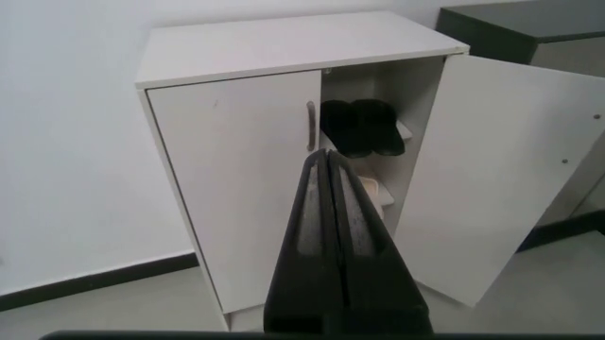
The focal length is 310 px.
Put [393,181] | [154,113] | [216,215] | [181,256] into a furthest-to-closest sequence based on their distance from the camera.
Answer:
[181,256]
[393,181]
[216,215]
[154,113]

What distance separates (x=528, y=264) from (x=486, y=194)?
27.27 inches

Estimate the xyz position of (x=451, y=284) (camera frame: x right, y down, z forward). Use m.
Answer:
(0.375, 0.278, 0.776)

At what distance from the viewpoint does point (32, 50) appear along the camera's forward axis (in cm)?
55.1

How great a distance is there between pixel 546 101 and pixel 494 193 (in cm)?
19.2

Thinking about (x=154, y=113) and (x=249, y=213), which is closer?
(x=154, y=113)

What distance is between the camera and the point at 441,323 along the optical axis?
0.902 meters

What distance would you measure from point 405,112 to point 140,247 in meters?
0.822

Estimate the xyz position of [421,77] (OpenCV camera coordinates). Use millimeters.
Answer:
(228, -185, 592)

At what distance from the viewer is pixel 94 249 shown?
0.871 meters

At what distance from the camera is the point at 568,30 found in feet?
1.810

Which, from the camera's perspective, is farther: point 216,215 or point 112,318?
point 112,318

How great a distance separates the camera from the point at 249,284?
708 millimetres

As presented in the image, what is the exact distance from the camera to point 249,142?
0.469m

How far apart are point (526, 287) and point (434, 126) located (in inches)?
31.10

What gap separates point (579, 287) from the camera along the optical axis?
3.318 feet

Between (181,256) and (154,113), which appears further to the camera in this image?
(181,256)

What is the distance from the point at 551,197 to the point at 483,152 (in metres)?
0.136

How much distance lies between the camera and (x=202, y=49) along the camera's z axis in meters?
0.465

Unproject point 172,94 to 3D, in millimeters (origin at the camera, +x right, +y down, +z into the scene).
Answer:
(-164, -100, 390)

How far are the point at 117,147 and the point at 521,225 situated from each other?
2.830 feet

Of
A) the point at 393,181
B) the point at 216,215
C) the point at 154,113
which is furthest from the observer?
the point at 393,181

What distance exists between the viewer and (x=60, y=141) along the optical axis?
660mm
